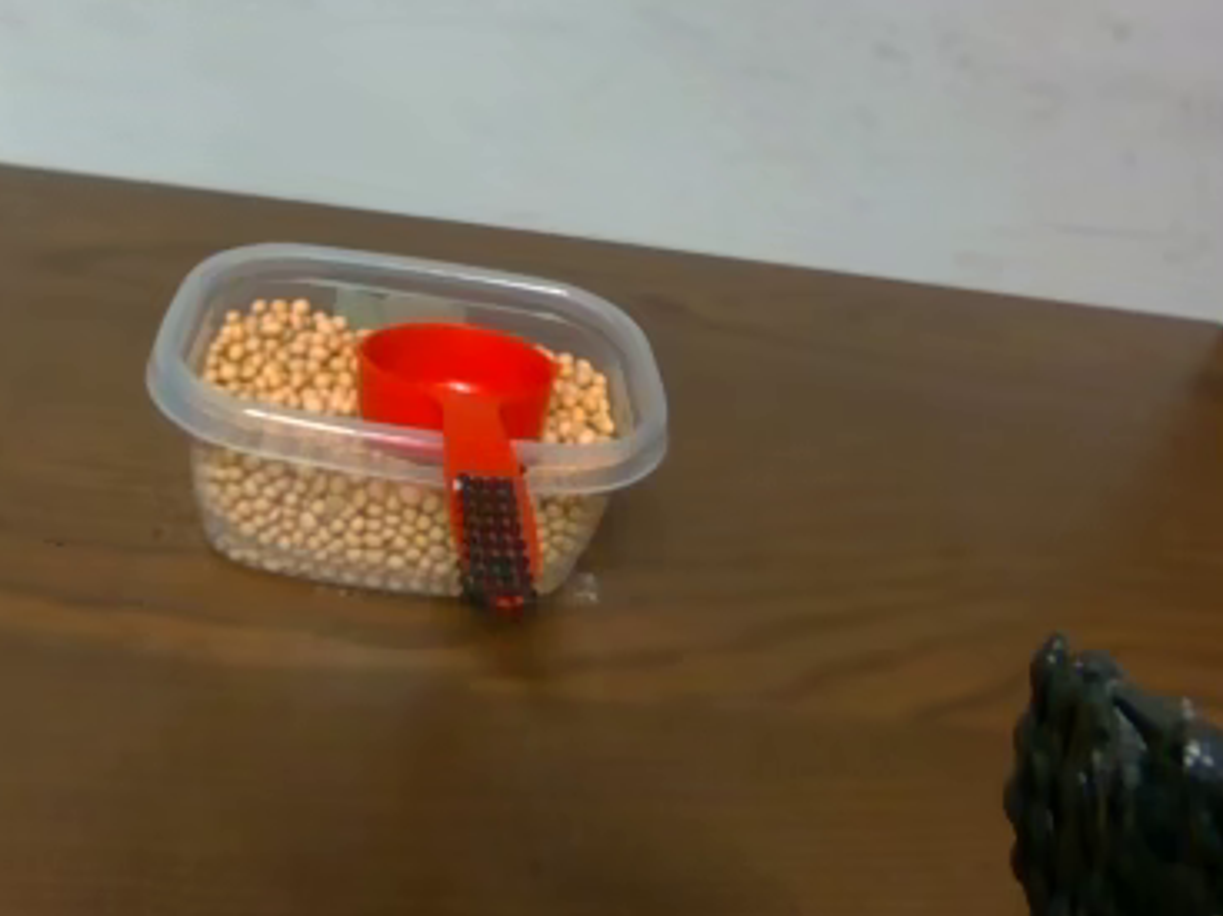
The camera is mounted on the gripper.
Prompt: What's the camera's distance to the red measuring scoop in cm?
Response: 35.1

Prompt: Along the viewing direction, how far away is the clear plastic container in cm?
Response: 31.5

